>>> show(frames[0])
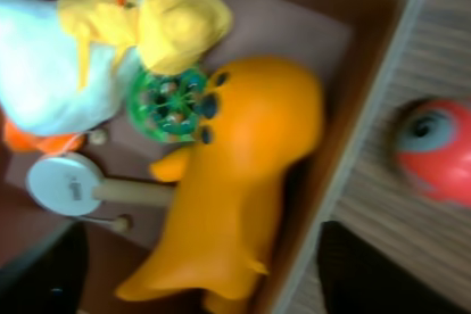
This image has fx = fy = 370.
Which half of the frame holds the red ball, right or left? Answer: right
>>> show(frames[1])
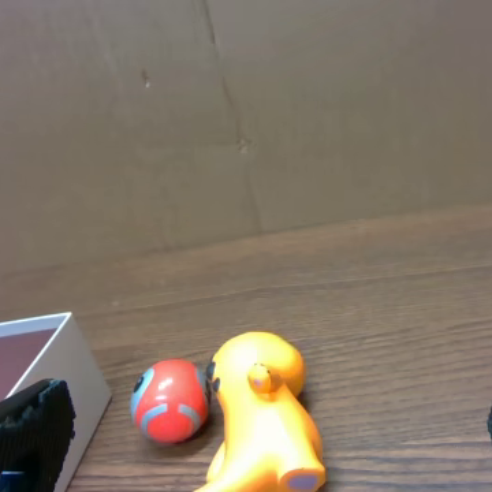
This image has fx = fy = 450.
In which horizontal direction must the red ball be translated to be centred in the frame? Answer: right
